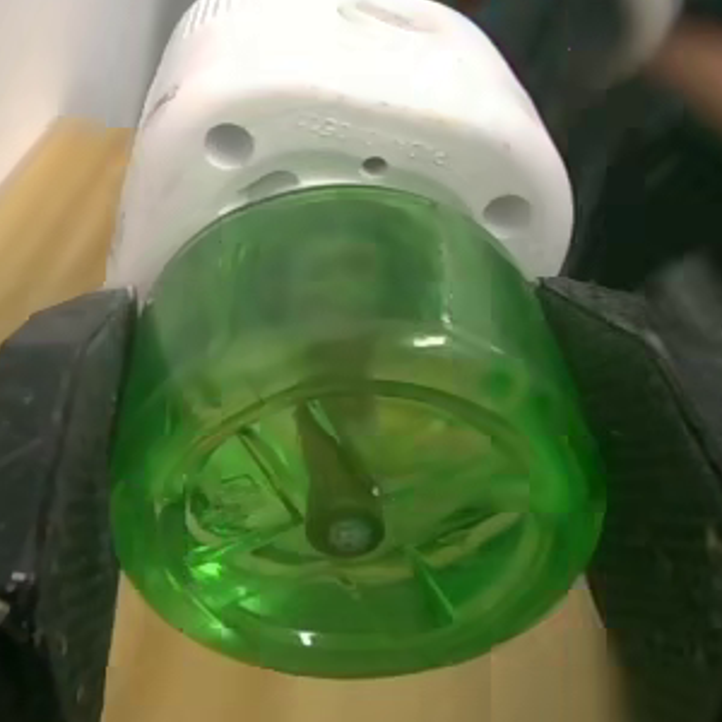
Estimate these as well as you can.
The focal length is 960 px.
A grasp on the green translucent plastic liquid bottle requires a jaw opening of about 4 cm.
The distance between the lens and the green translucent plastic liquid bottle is 8 cm.
